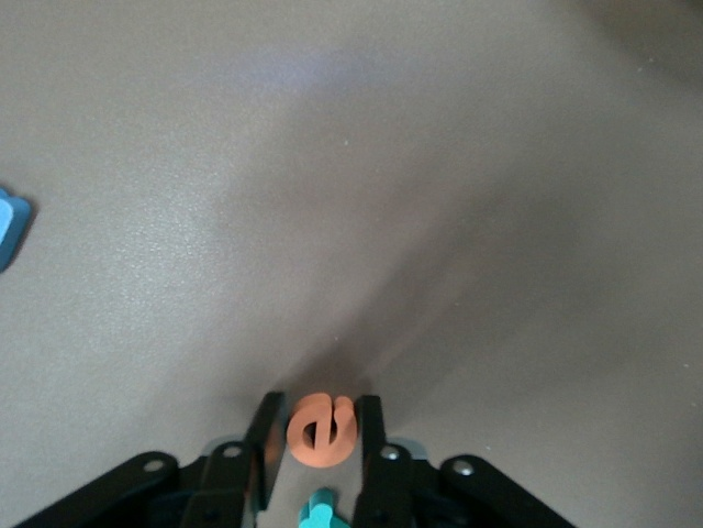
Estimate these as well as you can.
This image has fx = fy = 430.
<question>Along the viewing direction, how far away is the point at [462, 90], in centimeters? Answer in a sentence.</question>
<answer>From where the picture was taken, the point at [462, 90] is about 14.7 cm away.</answer>
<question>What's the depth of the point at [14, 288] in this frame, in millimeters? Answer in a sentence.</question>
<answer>Seen from the camera, the point at [14, 288] lies at a depth of 145 mm.</answer>
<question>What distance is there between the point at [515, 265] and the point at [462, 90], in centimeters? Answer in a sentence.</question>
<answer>Going straight from the point at [515, 265] to the point at [462, 90] covers 6.5 cm.</answer>
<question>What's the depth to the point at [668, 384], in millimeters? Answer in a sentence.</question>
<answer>Relative to the camera, the point at [668, 384] sits at a depth of 168 mm.</answer>
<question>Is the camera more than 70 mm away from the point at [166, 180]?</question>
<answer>yep</answer>
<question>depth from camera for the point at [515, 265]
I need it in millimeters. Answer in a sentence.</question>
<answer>The point at [515, 265] is at a depth of 157 mm.</answer>
